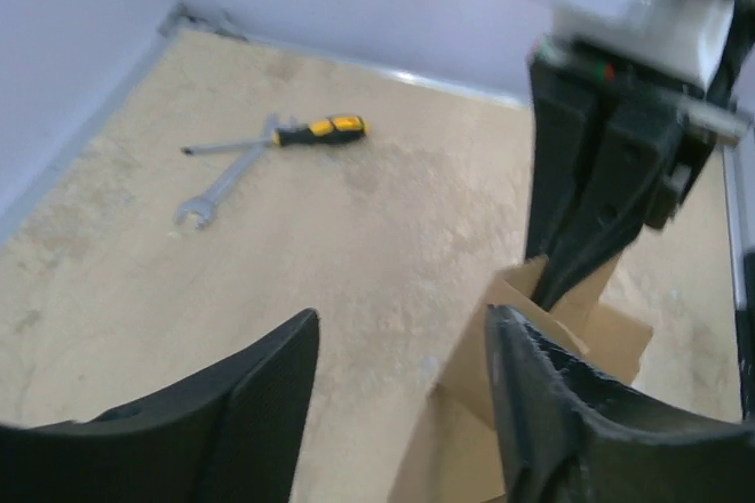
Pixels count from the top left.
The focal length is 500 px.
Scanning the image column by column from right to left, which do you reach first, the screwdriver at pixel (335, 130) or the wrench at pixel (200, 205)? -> the screwdriver
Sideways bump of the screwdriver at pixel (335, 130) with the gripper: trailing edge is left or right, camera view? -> right
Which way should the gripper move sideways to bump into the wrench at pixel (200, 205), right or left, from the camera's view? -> left
